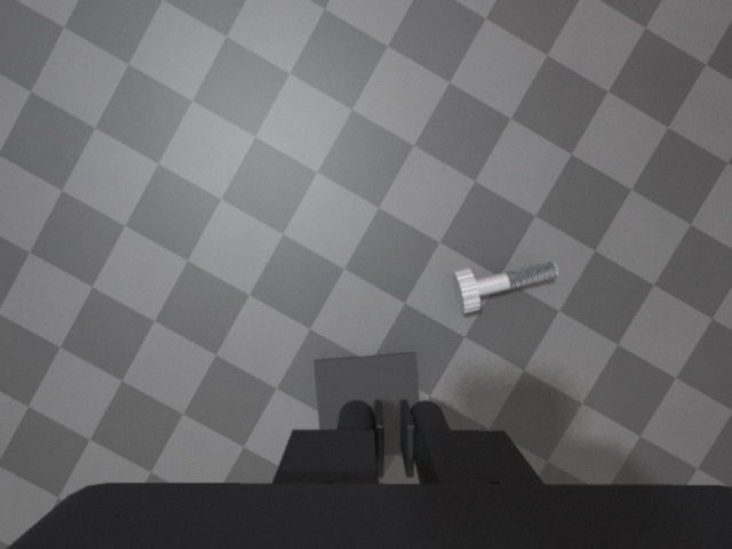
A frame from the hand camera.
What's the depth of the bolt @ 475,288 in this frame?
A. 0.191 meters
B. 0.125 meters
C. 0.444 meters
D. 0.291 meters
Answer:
A. 0.191 meters
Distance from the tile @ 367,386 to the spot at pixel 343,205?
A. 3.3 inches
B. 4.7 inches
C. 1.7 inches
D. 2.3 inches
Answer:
A. 3.3 inches
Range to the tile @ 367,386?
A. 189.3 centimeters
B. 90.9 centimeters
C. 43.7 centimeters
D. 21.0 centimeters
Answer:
D. 21.0 centimeters
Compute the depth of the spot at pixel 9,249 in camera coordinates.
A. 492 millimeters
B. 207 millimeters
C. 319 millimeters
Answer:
B. 207 millimeters
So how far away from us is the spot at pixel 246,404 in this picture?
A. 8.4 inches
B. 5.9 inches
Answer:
A. 8.4 inches
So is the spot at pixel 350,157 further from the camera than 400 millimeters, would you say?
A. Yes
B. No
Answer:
B. No
